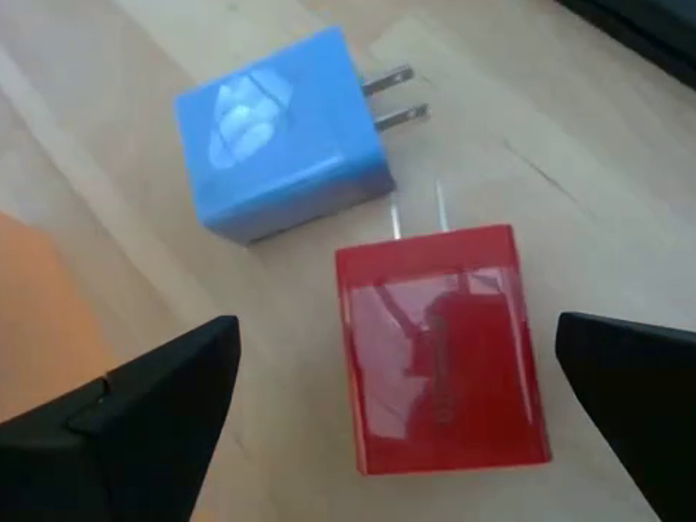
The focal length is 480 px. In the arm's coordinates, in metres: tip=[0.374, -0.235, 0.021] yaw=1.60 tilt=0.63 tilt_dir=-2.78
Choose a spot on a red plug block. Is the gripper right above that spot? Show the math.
Red plug block: pixel (443, 345)
Spot straight below the gripper: (408, 338)
Error right in the image ≈ 0.008 m
Error up in the image ≈ -0.001 m
Image right, in the arm's axes = (cos(yaw), sin(yaw)) = (cos(1.60), sin(1.60)) = (-0.029, 1.000)
Image up, in the arm's axes = (-sin(yaw), cos(yaw)) = (-1.000, -0.029)
Move = error right × image right + error up × image up = 0.008 × (-0.029, 1.000) + (-0.001) × (-1.000, -0.029) = (0.001, 0.008) m
Goal = tip + move = (0.374, -0.235) + (0.001, 0.008) = (0.375, -0.227) m
Distance to move = √(0.001² + 0.008²) = 0.008 m
Lined up (within 0.02 m)? 0.008 < 0.02, so yes
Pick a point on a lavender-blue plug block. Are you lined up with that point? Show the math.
Lavender-blue plug block: pixel (282, 131)
Spot straight below the gripper: (408, 338)
Error right in the image ≈ -0.033 m
Error up in the image ≈ 0.057 m
Image right, in the arm's axes = (cos(yaw), sin(yaw)) = (cos(1.60), sin(1.60)) = (-0.029, 1.000)
Image up, in the arm's axes = (-sin(yaw), cos(yaw)) = (-1.000, -0.029)
Move = error right × image right + error up × image up = -0.033 × (-0.029, 1.000) + 0.057 × (-1.000, -0.029) = (-0.056, -0.035) m
Goal = tip + move = (0.374, -0.235) + (-0.056, -0.035) = (0.318, -0.270) m
Distance to move = √((-0.056)² + (-0.035)²) = 0.066 m
Lined up (within 0.02 m)? 0.066 ≥ 0.02, so no
